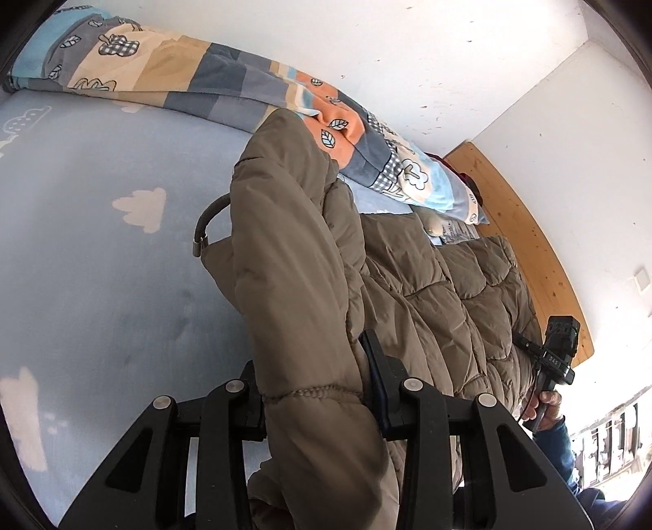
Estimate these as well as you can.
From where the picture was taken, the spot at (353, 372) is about 9.6 centimetres away.
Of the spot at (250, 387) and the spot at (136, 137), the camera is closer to the spot at (250, 387).
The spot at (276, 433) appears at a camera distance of 7.2 centimetres.
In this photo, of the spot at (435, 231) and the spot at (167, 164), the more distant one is the spot at (435, 231).
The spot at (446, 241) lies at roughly 92.6 centimetres from the camera.
